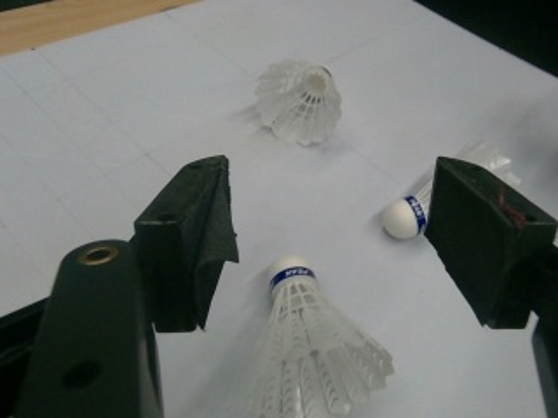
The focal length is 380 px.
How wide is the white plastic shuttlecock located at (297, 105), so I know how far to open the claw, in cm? Around 6.3 cm, I'd say.
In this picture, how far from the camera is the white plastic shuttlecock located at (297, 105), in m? It's 0.283 m away.
